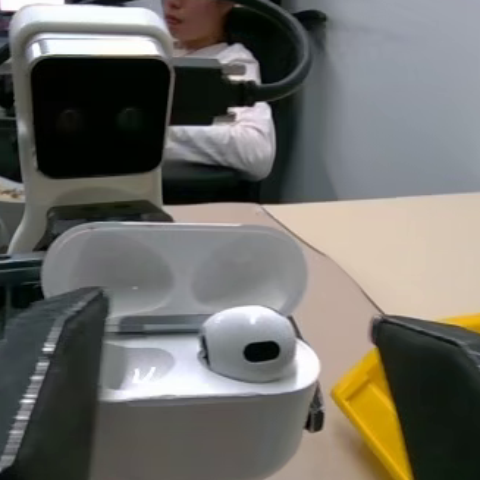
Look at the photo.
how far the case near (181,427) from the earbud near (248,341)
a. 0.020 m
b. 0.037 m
a. 0.020 m
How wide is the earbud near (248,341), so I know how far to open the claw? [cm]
1.8 cm.
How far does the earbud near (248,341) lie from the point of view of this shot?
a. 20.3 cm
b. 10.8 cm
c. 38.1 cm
b. 10.8 cm
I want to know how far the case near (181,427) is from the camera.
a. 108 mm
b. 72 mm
a. 108 mm
